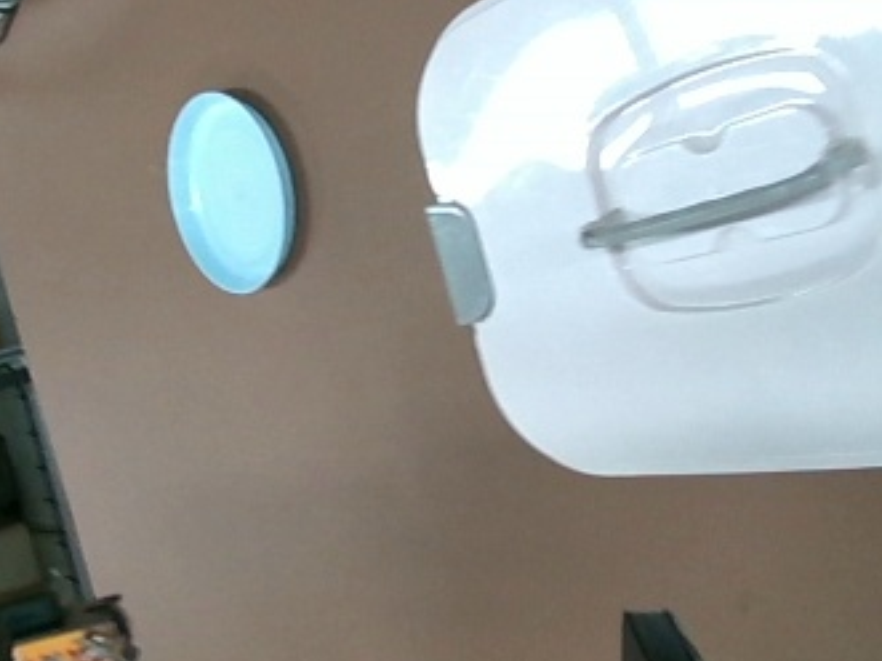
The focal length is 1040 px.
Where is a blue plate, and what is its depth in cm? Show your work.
Pixel: (230, 174)
Opposite edges: (231, 97), (231, 291)
Size in pixels = 291 - 97 = 194 px
Physical size: about 18.5 cm
Depth = focal length * physical size / size in pixels = 1040 * 18.5 / 194 = 99.2 cm
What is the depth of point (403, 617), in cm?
89.7
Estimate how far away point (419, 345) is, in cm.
81.1
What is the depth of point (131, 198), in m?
1.113
